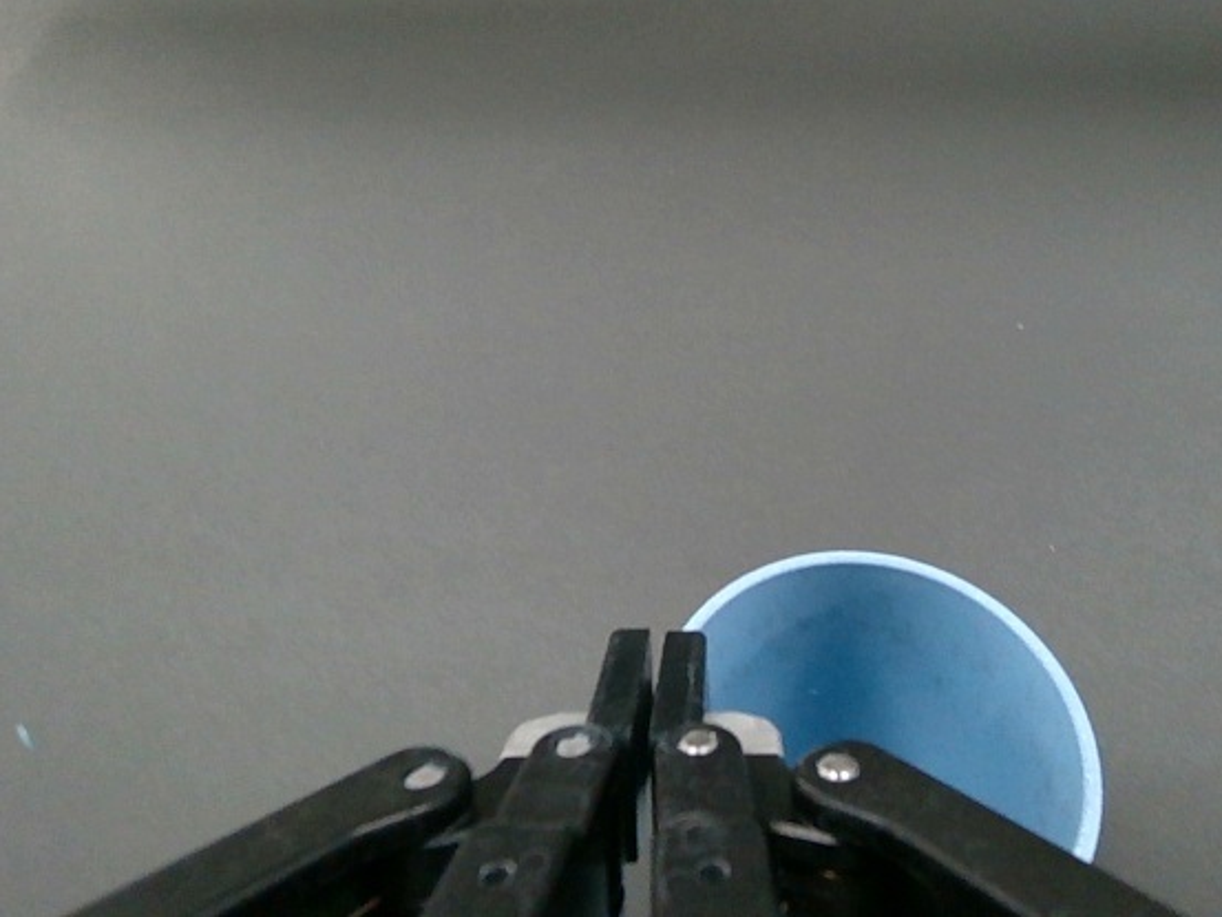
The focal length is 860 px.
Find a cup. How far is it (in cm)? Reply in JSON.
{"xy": [920, 675], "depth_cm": 18.3}
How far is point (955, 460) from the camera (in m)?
0.299
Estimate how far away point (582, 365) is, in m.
0.329
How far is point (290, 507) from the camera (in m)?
0.307
